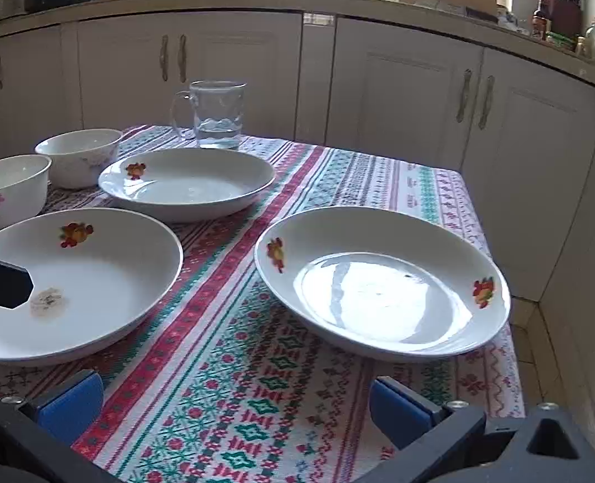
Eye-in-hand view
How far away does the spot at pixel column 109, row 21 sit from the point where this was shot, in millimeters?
1061
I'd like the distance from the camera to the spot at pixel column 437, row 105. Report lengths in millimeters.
994
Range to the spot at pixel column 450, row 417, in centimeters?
8.3
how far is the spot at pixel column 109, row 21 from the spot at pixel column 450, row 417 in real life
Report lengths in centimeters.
136.0
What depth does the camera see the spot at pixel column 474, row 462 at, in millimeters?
81
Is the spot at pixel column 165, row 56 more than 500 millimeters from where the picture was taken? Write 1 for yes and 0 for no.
1
